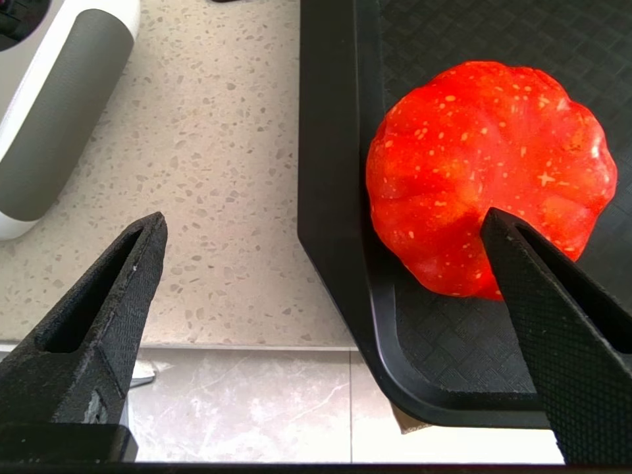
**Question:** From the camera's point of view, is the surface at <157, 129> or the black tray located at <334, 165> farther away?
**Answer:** The farther one is the surface at <157, 129>.

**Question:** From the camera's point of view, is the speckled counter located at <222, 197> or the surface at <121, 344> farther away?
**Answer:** The farther one is the speckled counter located at <222, 197>.

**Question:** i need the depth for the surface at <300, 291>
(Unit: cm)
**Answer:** Around 20.1 cm.

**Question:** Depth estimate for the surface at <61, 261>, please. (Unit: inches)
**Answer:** Roughly 8.3 in.

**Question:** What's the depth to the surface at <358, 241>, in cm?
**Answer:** Roughly 17.0 cm.

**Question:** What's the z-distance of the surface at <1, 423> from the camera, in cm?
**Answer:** That's 5.8 cm.

